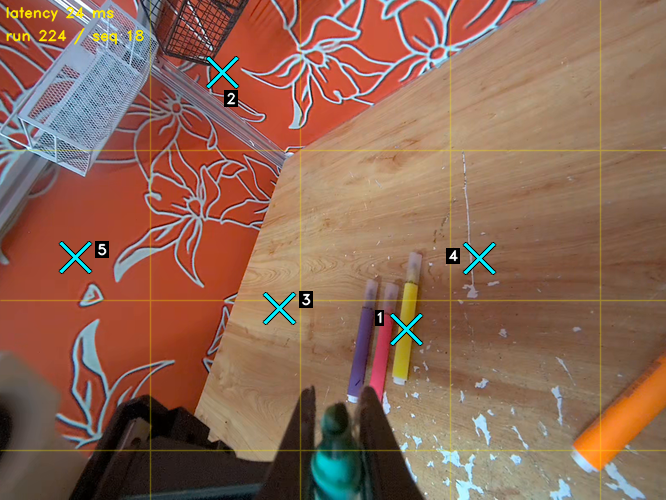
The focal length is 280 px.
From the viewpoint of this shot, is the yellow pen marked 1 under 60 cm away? yes
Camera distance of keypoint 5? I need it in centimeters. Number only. 54.2
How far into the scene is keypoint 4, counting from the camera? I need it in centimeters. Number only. 28.1
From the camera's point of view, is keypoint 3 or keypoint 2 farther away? keypoint 2
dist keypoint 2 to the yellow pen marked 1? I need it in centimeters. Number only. 65.8
